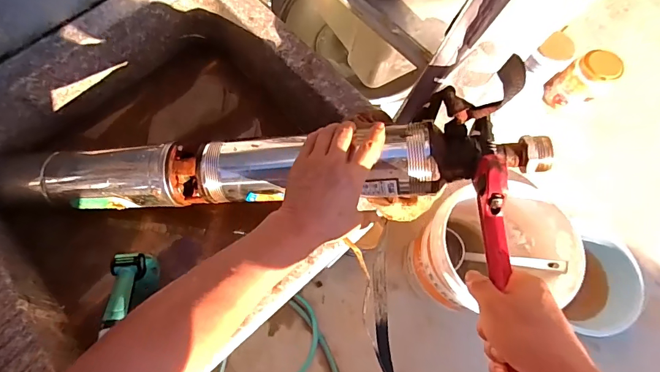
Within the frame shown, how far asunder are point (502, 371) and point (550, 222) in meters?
0.707

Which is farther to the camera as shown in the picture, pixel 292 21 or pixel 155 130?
pixel 155 130

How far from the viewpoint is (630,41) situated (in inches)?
57.90

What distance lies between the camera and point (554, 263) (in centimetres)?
95.6

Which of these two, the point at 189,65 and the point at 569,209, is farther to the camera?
the point at 569,209

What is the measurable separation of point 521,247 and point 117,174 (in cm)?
95.8

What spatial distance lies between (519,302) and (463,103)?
0.203m

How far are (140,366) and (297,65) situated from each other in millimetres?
449

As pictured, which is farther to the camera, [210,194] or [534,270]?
[534,270]

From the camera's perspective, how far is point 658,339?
1185 millimetres

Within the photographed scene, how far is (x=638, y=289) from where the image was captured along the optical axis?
1098 millimetres

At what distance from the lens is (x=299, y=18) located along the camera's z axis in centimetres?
74.8

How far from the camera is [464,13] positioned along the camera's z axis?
39.7 cm

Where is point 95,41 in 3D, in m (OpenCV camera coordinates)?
(-0.358, -0.220, 0.556)

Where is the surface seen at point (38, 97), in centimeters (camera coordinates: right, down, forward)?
(-43.9, -13.4, 54.1)

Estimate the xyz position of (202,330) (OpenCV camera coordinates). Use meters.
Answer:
(-0.093, 0.104, 0.282)

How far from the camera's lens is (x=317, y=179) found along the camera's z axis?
413mm

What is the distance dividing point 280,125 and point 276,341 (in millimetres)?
559

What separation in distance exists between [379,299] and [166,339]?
0.674 m

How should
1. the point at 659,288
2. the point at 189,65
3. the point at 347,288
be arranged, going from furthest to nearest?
the point at 659,288 → the point at 347,288 → the point at 189,65

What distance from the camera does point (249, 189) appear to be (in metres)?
0.486

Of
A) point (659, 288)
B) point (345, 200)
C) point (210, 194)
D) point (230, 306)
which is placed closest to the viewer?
point (230, 306)

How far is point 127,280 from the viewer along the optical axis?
502 mm
